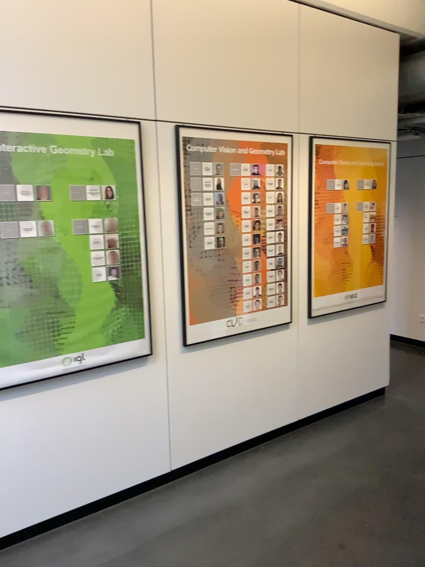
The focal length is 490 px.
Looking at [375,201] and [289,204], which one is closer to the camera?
[289,204]

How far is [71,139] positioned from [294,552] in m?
2.29

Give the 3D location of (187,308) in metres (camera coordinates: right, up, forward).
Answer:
(-0.15, -0.15, 2.97)

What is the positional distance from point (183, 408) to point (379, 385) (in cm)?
204

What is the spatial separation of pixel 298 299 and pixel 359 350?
0.88m

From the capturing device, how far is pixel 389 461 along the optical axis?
126 inches

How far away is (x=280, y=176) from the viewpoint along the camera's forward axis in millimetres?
3315

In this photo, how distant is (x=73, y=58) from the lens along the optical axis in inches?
94.9

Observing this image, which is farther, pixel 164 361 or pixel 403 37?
pixel 403 37

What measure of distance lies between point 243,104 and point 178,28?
0.59 m

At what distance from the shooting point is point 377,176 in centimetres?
389

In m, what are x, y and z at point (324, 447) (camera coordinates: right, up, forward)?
(0.77, -1.13, 3.41)

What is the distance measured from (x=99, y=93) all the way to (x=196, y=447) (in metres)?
2.18

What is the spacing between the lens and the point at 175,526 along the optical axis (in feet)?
8.57

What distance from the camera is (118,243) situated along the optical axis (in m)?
2.64

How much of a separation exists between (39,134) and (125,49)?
0.67 metres

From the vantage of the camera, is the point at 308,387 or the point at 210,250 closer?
the point at 210,250

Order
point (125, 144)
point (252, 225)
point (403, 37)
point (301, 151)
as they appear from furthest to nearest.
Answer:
point (403, 37) > point (301, 151) > point (252, 225) > point (125, 144)

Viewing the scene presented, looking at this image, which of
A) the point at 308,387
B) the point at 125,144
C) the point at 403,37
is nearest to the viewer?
the point at 125,144

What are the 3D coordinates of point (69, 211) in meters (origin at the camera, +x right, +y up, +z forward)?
(-0.71, 0.36, 2.46)

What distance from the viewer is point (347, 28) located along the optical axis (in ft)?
11.6

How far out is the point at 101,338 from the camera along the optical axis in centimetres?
265

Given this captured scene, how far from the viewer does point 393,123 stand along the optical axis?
4.00 meters
